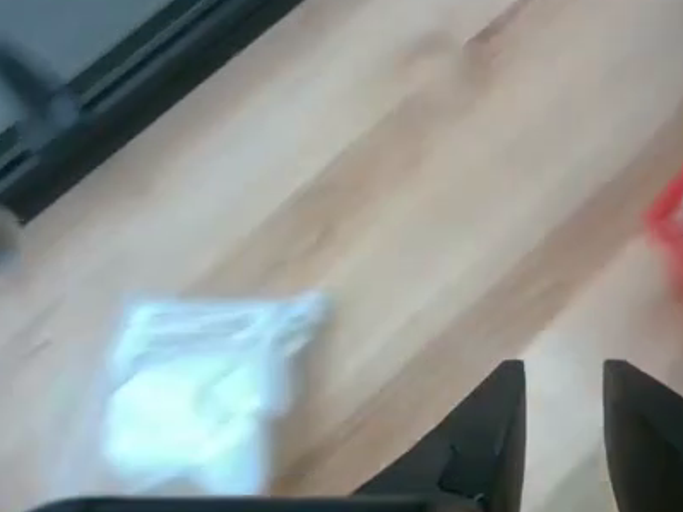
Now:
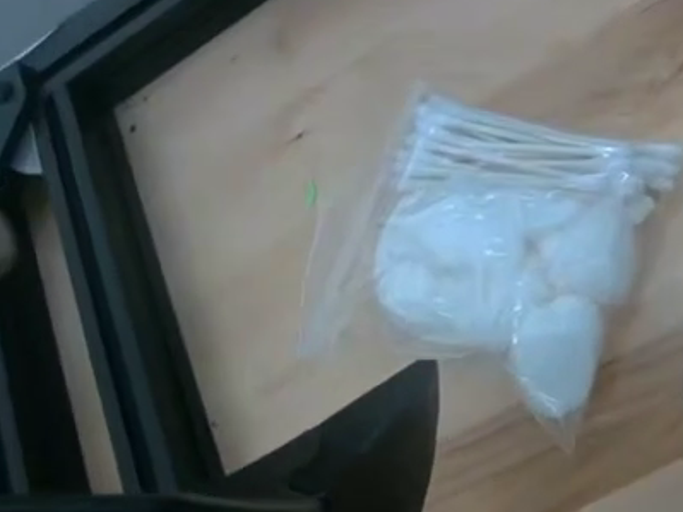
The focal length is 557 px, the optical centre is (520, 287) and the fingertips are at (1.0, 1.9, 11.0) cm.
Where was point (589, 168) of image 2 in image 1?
[245, 327]
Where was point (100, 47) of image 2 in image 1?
out of view
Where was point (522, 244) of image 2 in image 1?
[199, 390]
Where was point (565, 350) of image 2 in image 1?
[239, 457]
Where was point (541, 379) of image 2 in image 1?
[224, 481]
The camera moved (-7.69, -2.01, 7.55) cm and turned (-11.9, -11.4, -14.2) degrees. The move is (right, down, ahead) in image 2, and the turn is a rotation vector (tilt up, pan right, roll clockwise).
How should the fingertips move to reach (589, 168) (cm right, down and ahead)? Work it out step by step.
In image 1: (245, 327)
Lens distortion: small
Corrected for the turn = (245, 327) rotated by (11.9, 11.4, 14.2) degrees = (380, 161)
Disparity in x = 380 − 589 = -209 px
Pixels from centre = 380 − 520 = -140 px
Depth = (focal length × move right − pixels from centre × move ahead) ÷ disparity = (557 × (-7.69) − (-140) × 7.55) ÷ (-209) = (-4283.33 − (-1057)) ÷ (-209) = -3226.33 ÷ (-209) = 15.4 cm
Right of the camera = (x − centre x) × depth ÷ focal length = (589 − 520) × 15.4 ÷ 557 = 1.9 cm
Down from the camera = (y − centre y) × depth ÷ focal length = (168 − 287) × 15.4 ÷ 557 = -3.3 cm
Offset = (right, down, depth) − fingertips = (1.9, -3.3, 15.4) − (1.0, 1.9, 11.0) = (0.9, -5.2, 4.4) cm
If I closed now, would that point be between the fingertips? no
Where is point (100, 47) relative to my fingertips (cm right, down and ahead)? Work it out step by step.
In image 1: out of view, so can't triangulate
Estimated depth ≈ 22.4 cm
Right of the camera ≈ -17.2 cm
Down from the camera ≈ -9.8 cm
Offset = (right, down, depth) − fingertips = (-17.2, -9.8, 22.4) − (1.0, 1.9, 11.0) = (-18.2, -11.7, 11.4) cm
If I closed now, would that point be between the fingertips? no
